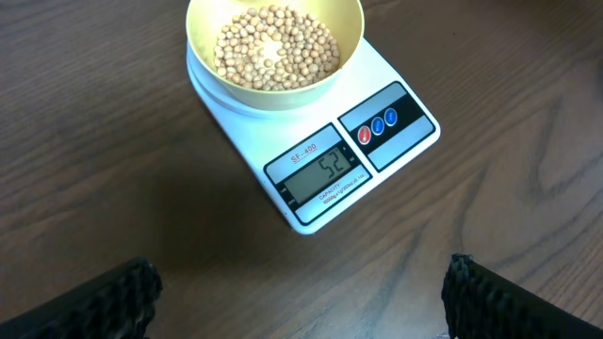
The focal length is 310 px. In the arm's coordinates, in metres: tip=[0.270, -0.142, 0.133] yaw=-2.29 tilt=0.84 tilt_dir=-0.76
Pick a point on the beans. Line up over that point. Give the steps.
Beans: pixel (274, 47)
Going straight down, the gripper lands at: (294, 286)
Error right in the picture ≈ -0.019 m
Error up in the picture ≈ 0.171 m
Picture right, in the arm's axes = (cos(yaw), sin(yaw)) = (cos(-2.29), sin(-2.29)) = (-0.659, -0.752)
Picture up, in the arm's axes = (-sin(yaw), cos(yaw)) = (0.752, -0.659)
Move = error right * picture right + error up * picture up = -0.019 * (-0.659, -0.752) + 0.171 * (0.752, -0.659) = (0.141, -0.098) m
Goal = tip + move = (0.270, -0.142) + (0.141, -0.098) = (0.411, -0.240) m
Length of the move = sqrt(0.141^2 + (-0.098)^2) = 0.172 m
Lined up already (within 0.02 m)? 0.172 >= 0.02, so no
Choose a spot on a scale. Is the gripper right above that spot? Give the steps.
Scale: pixel (396, 141)
Going straight down, the gripper lands at: (294, 286)
Error right in the picture ≈ 0.080 m
Error up in the picture ≈ 0.112 m
Picture right, in the arm's axes = (cos(yaw), sin(yaw)) = (cos(-2.29), sin(-2.29)) = (-0.659, -0.752)
Picture up, in the arm's axes = (-sin(yaw), cos(yaw)) = (0.752, -0.659)
Move = error right * picture right + error up * picture up = 0.080 * (-0.659, -0.752) + 0.112 * (0.752, -0.659) = (0.032, -0.134) m
Goal = tip + move = (0.270, -0.142) + (0.032, -0.134) = (0.302, -0.276) m
Length of the move = sqrt(0.032^2 + (-0.134)^2) = 0.138 m
Lined up (within 0.02 m)? 0.138 >= 0.02, so no
